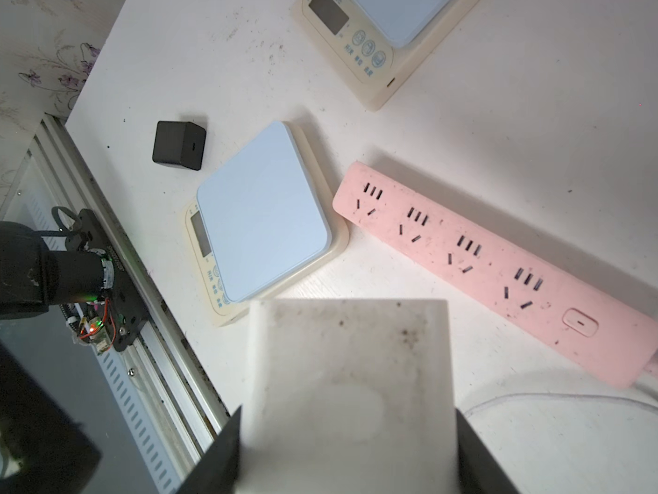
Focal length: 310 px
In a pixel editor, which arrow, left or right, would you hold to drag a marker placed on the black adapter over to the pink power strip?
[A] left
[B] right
B
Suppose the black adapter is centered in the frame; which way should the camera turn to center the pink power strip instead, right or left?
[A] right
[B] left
A
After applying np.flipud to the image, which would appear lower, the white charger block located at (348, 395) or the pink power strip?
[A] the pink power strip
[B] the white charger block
A
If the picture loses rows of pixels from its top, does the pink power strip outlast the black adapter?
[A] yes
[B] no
A
